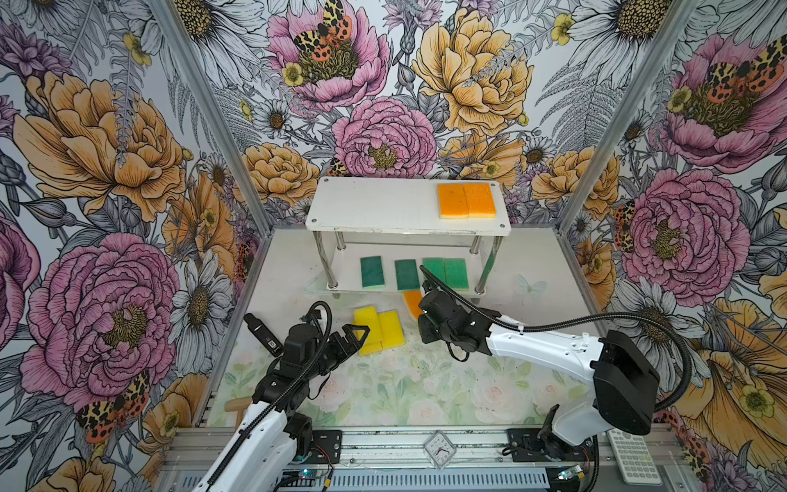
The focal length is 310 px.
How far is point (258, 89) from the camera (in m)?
0.887
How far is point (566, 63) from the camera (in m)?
0.849
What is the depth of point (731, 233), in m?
0.643
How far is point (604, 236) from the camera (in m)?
1.043
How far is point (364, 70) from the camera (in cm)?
86.2
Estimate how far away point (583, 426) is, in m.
0.567
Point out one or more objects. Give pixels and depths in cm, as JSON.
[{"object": "aluminium base rail", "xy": [374, 460], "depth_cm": 74.4}, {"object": "small white clock", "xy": [438, 448], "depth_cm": 73.5}]
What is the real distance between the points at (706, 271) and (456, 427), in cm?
68.0
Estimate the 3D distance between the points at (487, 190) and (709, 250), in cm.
49.9
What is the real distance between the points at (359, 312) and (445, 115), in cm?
66.1
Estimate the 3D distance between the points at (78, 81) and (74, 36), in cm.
7.4
